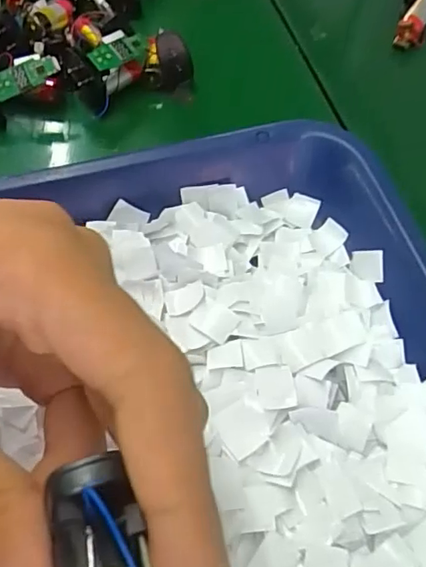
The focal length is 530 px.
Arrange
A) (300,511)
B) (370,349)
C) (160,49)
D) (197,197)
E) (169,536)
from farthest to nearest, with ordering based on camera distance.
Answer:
(160,49) > (197,197) > (370,349) > (300,511) > (169,536)

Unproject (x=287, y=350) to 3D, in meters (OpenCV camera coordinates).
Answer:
(0.032, 0.029, 0.235)

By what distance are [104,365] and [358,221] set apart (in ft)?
0.64

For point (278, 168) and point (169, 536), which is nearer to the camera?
point (169, 536)

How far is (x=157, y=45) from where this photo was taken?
313 mm

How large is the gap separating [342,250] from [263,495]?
12.4cm

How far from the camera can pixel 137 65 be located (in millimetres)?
330

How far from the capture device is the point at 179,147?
0.880ft

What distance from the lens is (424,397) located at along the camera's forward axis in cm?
22.3

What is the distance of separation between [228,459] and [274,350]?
49 millimetres

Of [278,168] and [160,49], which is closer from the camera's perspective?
[278,168]

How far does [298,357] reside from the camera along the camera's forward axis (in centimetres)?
23.3

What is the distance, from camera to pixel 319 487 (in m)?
0.21

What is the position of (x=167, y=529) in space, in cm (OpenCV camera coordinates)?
(-0.8, 4.1, 9.3)

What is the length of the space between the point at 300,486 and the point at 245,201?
142 mm

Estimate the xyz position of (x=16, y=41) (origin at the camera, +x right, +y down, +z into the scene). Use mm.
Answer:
(-121, -149, 320)

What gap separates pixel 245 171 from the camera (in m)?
0.28

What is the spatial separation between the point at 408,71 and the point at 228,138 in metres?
1.44

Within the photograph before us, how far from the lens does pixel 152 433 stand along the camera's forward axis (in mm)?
95

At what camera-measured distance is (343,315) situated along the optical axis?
0.780 feet

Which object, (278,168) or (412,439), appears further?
(278,168)

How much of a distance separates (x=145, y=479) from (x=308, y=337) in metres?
0.15

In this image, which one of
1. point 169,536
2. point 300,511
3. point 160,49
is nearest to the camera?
point 169,536
